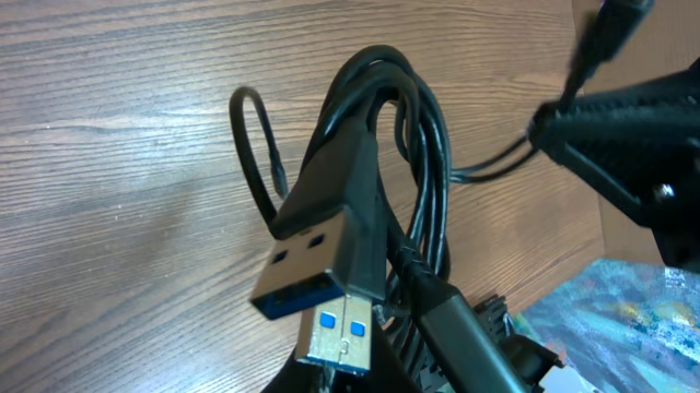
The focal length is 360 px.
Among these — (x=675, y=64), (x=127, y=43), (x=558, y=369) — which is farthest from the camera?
(x=675, y=64)

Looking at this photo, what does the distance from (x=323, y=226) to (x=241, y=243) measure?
0.334 metres

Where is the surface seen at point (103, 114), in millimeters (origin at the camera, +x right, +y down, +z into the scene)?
(-231, -77, 328)

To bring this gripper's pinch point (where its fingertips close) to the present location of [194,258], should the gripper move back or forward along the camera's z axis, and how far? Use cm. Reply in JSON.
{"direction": "forward", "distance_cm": 27.3}

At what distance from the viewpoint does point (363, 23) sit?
1.582 feet

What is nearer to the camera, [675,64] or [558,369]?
[558,369]

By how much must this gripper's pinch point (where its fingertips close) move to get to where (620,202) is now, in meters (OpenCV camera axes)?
(0.131, -0.031, 0.074)

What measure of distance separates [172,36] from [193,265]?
236 mm

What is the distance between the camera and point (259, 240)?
1.328ft

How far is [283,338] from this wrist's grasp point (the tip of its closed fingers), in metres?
0.359

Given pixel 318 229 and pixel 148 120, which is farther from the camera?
pixel 148 120

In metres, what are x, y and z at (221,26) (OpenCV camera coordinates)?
(-0.141, -0.186, 0.385)

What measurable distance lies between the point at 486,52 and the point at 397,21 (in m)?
0.196

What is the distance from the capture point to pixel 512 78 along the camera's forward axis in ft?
2.146

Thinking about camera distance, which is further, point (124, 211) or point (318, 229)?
point (124, 211)

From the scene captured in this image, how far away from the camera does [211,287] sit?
37.7 cm

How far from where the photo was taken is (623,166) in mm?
161

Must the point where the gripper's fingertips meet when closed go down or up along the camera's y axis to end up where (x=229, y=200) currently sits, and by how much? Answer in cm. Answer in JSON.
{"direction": "up", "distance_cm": 3.0}

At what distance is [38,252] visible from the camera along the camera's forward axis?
304mm

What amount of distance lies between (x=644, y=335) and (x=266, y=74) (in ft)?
3.319

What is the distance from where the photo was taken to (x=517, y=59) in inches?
26.17

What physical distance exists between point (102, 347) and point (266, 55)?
0.343m

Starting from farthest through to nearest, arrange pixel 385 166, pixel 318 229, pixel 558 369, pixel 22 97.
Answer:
1. pixel 385 166
2. pixel 558 369
3. pixel 22 97
4. pixel 318 229

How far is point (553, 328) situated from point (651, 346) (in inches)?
9.15

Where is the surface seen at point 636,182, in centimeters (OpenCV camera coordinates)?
(13.2, -0.7, 16.3)

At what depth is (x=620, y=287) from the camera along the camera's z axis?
848 mm

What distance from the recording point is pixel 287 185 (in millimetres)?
420
